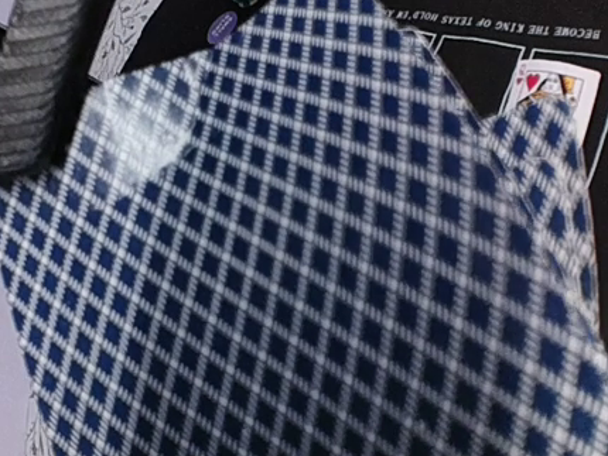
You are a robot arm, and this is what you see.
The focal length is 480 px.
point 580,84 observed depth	26.0 cm
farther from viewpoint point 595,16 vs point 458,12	point 458,12
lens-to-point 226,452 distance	5.4 cm
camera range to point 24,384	53.8 cm
